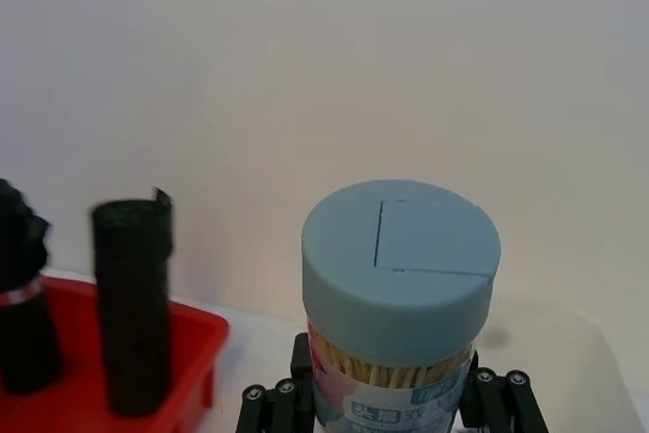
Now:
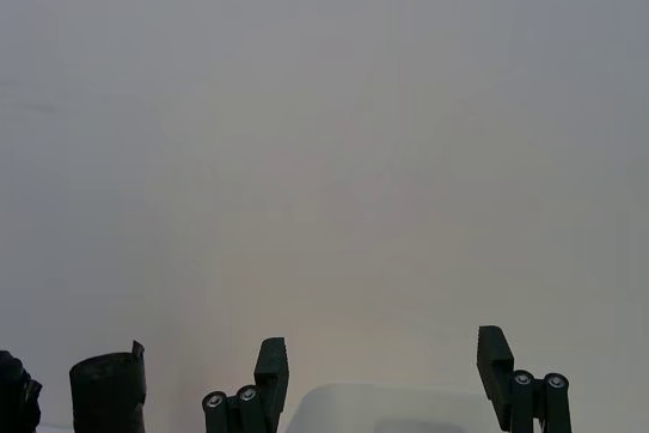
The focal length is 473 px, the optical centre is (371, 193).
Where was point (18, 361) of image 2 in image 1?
[17, 193]
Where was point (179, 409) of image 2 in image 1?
[189, 264]
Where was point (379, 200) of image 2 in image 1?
[460, 60]
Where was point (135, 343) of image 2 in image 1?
[160, 192]
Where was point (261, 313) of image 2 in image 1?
[294, 174]
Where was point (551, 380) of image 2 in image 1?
on the gripper
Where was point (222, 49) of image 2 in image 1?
out of view
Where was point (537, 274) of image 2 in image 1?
[618, 171]
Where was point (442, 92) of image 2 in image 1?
out of view
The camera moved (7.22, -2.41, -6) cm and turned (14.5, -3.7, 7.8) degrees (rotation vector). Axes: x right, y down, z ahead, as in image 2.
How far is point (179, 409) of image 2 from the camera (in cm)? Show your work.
In image 1: (189, 264)
Lens distortion: small
Without the rotation = (189, 264) rotated by (-14.5, 3.7, -7.8) degrees = (231, 415)
Disparity in x = 231 - 179 = 52 px
Pixels from centre = 231 - 371 = -140 px
Depth = (focal length * move right - pixels from centre * move ahead) / disparity = (473 * 7.22 - (-140) * (-6)) / 52 = (3415.06 - 840) / 52 = 2575.06 / 52 = 49.5 cm
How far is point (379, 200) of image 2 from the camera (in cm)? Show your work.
In image 1: (460, 60)
Lens distortion: small
Without the rotation = (460, 60) rotated by (-14.5, 3.7, -7.8) degrees = (477, 169)
Disparity in x = 477 - 379 = 98 px
Pixels from centre = 477 - 371 = 106 px
Depth = (focal length * move right - pixels from centre * move ahead) / disparity = (473 * 7.22 - 106 * (-6)) / 98 = (3415.06 - (-636)) / 98 = 4051.06 / 98 = 41.3 cm
